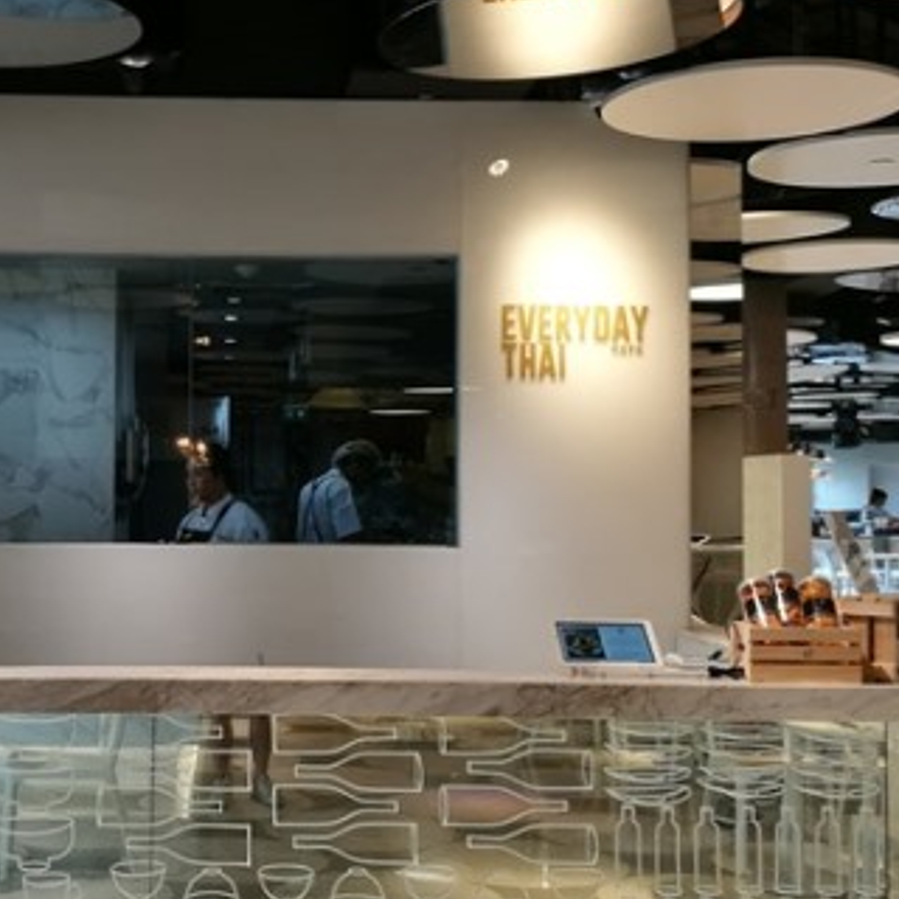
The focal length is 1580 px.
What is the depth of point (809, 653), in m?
3.822
